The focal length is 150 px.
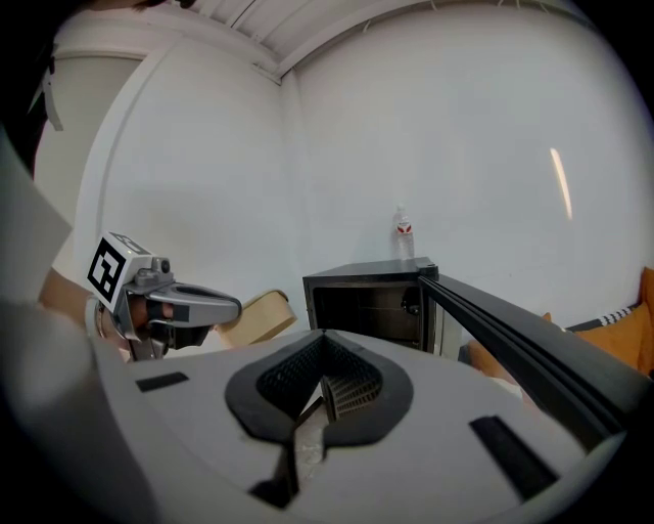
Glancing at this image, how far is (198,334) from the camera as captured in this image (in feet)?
0.512

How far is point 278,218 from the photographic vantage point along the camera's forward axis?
2.802ft

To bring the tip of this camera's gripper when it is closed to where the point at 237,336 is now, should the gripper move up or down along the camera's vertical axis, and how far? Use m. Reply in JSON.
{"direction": "down", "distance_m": 0.047}

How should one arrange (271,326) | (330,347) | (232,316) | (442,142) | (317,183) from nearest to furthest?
(330,347) → (232,316) → (271,326) → (442,142) → (317,183)

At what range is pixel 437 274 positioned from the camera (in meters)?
0.263

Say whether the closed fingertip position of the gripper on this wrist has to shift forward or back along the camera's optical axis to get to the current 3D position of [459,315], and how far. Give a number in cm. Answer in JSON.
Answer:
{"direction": "forward", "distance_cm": 3.0}

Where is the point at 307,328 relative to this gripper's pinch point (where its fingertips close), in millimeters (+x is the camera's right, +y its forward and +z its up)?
(-128, 829, -391)

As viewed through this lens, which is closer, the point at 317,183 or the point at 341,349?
the point at 341,349

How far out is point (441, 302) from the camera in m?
0.185

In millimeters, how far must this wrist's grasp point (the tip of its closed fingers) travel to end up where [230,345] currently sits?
153

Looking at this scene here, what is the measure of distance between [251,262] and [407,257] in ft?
2.317

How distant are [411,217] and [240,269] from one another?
0.788 meters

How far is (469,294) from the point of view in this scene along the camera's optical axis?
0.144 metres

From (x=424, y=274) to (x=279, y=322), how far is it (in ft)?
0.912

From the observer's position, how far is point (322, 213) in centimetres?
83.6

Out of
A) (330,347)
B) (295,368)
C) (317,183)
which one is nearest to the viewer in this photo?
(295,368)

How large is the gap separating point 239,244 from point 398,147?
854 millimetres

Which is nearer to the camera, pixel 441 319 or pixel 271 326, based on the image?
pixel 271 326

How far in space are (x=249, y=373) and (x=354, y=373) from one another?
2.03 inches

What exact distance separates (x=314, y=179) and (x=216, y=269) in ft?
2.284

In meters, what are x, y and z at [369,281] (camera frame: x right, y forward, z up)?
(0.105, 0.382, -0.059)

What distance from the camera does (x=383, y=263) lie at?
589 mm

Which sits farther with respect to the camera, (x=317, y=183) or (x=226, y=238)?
(x=317, y=183)

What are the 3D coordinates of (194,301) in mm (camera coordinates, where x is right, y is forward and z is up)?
(-143, 132, -46)

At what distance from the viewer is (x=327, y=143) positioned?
77.1 cm

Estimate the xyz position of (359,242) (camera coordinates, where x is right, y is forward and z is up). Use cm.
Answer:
(15.3, 74.6, 8.2)

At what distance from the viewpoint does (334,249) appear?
0.822 metres
